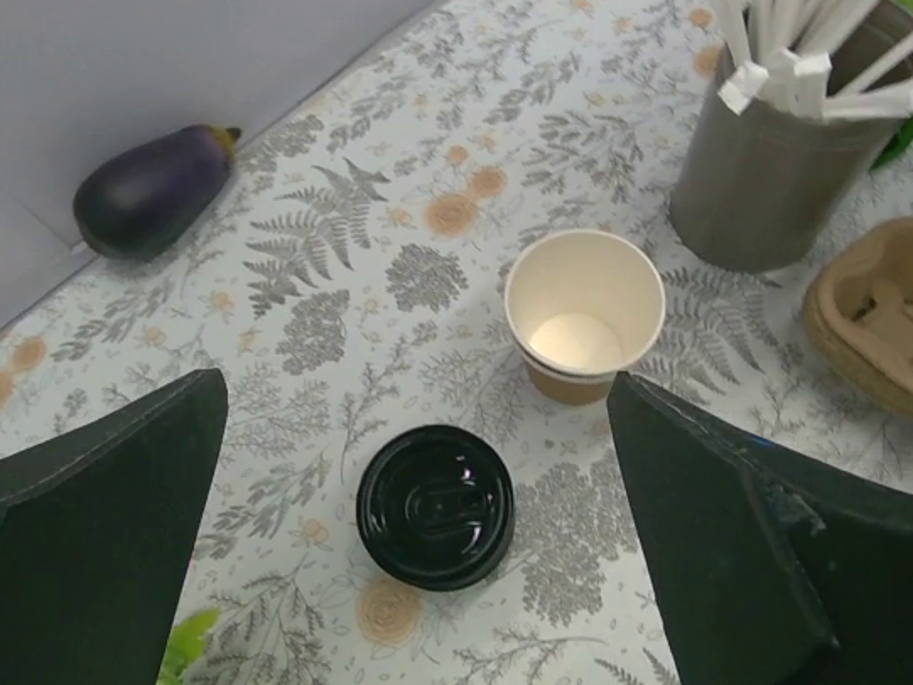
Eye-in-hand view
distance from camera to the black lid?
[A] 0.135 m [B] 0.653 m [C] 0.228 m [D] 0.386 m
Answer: [D] 0.386 m
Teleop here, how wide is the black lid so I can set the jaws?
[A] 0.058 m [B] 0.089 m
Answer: [B] 0.089 m
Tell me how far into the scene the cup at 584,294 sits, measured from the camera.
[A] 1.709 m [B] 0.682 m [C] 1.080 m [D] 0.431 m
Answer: [D] 0.431 m
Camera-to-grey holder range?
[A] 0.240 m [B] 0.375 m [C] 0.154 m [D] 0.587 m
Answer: [B] 0.375 m
